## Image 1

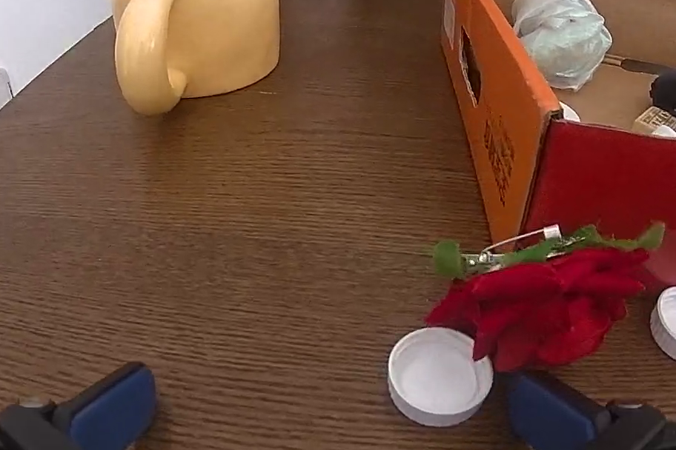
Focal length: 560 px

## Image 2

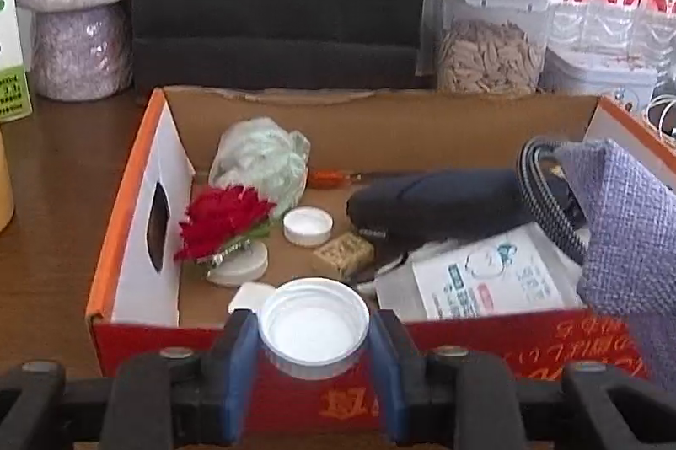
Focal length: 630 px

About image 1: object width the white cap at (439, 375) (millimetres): 30
